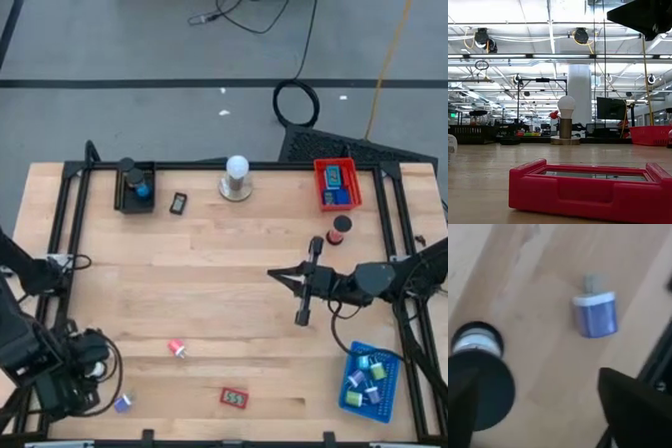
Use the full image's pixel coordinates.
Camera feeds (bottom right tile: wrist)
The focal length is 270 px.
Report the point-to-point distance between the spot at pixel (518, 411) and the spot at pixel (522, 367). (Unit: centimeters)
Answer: Estimated: 4.3 cm.
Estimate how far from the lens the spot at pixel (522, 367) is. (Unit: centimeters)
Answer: 23.9 cm.
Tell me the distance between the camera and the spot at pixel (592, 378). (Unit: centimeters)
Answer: 25.9 cm or so.
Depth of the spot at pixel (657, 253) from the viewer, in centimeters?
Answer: About 24.6 cm.
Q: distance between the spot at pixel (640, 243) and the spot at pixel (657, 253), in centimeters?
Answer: Roughly 1.8 cm in a straight line.
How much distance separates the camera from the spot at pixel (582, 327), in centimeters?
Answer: Close to 22.6 cm.
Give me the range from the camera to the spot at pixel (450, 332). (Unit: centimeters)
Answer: 21.7 cm.
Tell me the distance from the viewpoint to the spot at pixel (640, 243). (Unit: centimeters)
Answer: Maybe 24.0 cm.
